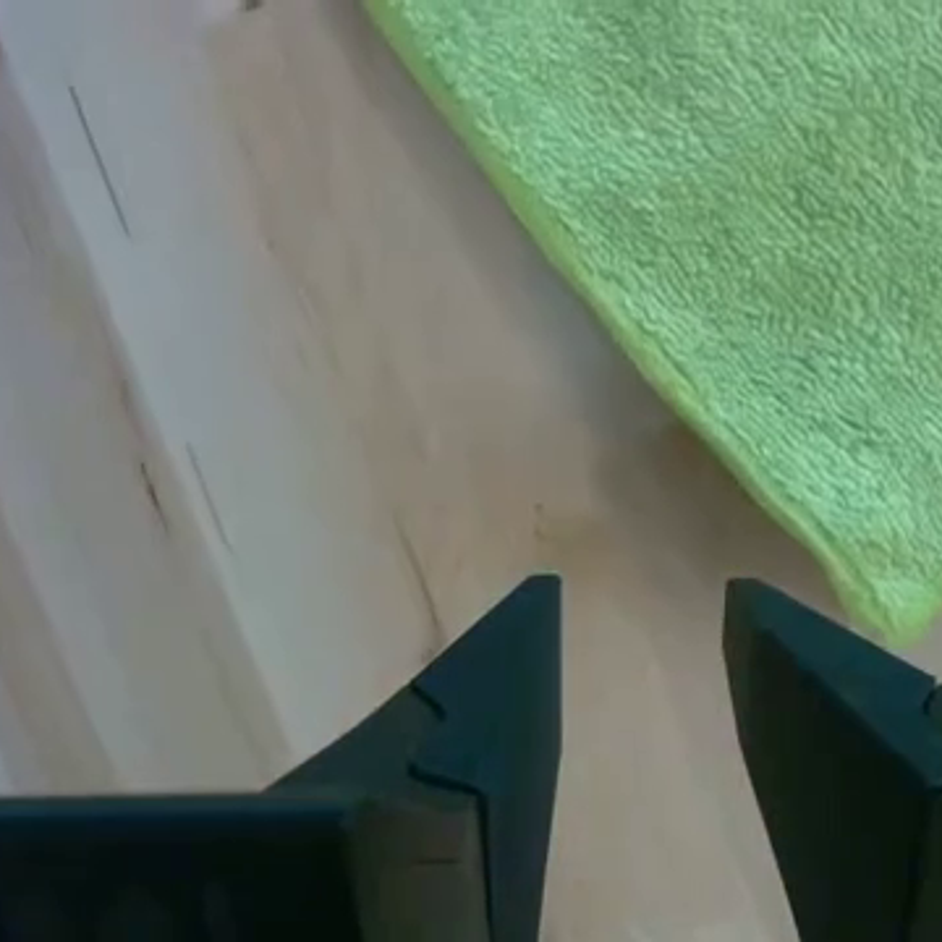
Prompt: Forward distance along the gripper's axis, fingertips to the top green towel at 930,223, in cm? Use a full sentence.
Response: To be level with the top green towel at 930,223, the gripper must still advance 9.4 cm.

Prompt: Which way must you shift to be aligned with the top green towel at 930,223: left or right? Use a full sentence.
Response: Aligning the TCP with the top green towel at 930,223 requires a shift to the right.

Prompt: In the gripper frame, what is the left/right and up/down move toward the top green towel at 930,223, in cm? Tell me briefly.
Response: Shift 6.4 cm to the right and 4.1 cm up.

